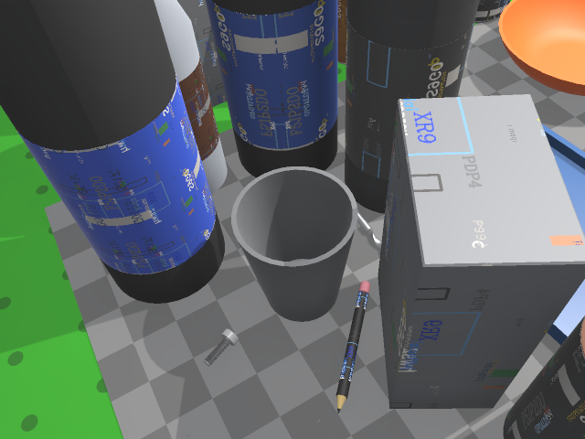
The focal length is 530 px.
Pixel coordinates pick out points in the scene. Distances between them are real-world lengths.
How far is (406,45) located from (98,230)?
0.681 feet

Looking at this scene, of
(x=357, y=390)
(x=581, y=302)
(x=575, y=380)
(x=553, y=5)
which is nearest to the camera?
(x=575, y=380)

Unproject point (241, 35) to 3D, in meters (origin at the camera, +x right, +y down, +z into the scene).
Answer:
(-0.032, -0.116, 0.335)

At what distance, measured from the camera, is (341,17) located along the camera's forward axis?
49.2 centimetres

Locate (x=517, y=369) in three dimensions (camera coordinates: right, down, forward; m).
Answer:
(0.116, 0.077, 0.273)

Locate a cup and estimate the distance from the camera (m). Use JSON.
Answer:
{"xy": [296, 232], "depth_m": 0.372}

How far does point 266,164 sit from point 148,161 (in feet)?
0.52

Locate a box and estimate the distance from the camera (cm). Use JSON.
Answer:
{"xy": [472, 249], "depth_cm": 19.9}

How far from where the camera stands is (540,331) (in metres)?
0.24

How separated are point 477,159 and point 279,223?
0.536 feet

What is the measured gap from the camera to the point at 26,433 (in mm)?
333

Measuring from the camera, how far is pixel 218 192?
1.451 feet

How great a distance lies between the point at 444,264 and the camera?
196 mm

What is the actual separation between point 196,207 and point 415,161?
0.16 m

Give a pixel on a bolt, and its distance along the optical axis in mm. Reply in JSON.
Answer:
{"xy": [222, 346], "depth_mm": 350}

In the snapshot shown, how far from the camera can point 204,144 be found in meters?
0.40

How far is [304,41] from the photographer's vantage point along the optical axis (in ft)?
1.12

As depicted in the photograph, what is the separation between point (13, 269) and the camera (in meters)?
0.41

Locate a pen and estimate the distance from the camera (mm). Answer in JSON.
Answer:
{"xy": [352, 345], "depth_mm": 345}

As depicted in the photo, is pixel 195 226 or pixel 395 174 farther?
pixel 195 226

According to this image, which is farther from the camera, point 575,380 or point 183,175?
point 183,175
